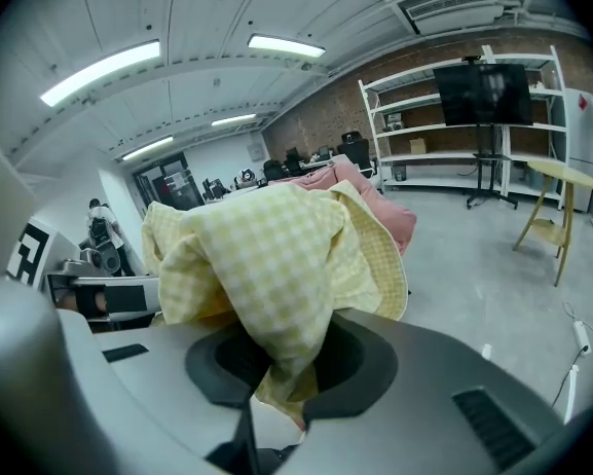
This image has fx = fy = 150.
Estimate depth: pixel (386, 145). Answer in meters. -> approx. 2.513 meters
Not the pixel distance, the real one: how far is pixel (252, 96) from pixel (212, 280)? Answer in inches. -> approx. 179.7 inches
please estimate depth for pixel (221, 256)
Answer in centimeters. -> approx. 6.9 centimeters
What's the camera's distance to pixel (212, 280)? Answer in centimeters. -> approx. 8.1 centimeters
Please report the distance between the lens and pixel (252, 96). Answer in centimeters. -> approx. 286.2 centimeters
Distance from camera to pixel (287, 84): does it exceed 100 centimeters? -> yes
